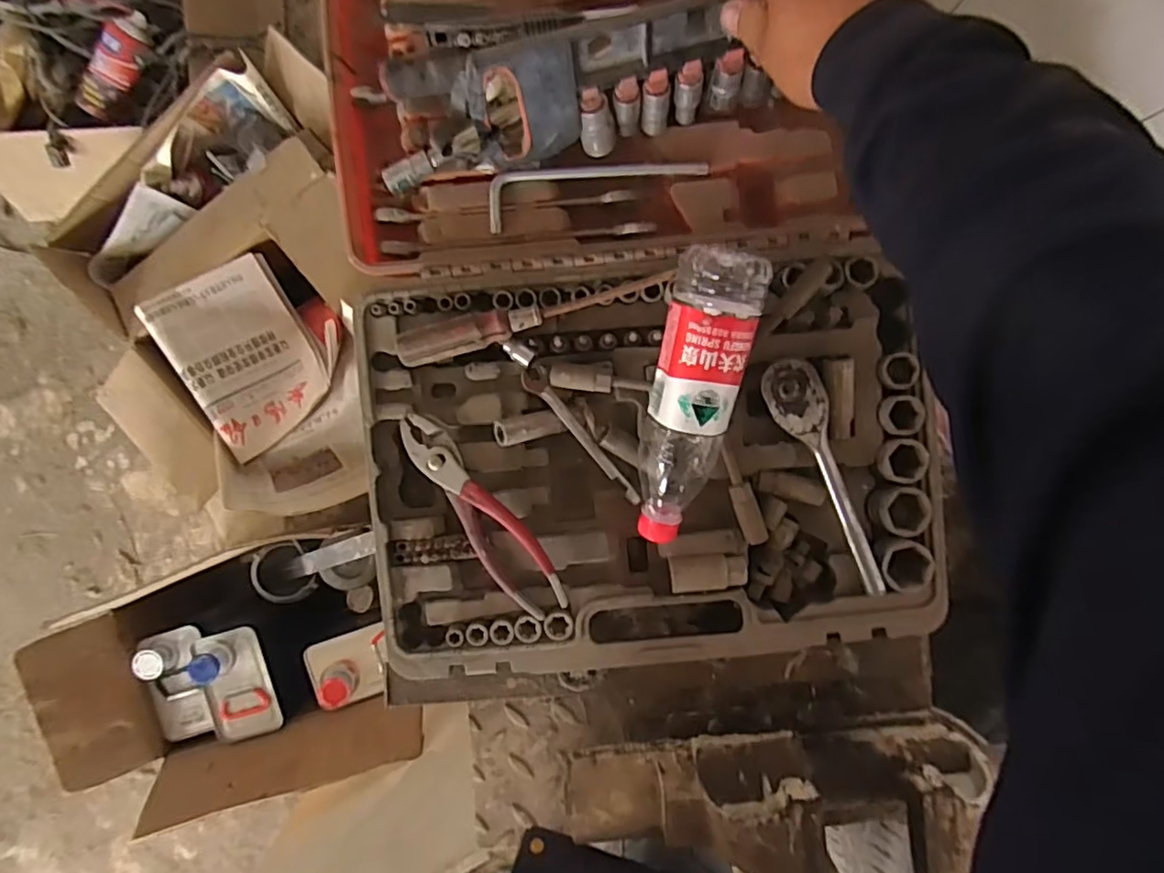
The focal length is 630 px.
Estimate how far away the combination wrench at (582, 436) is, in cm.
51.6
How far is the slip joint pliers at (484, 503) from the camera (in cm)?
50.2
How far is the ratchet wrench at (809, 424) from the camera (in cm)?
49.5
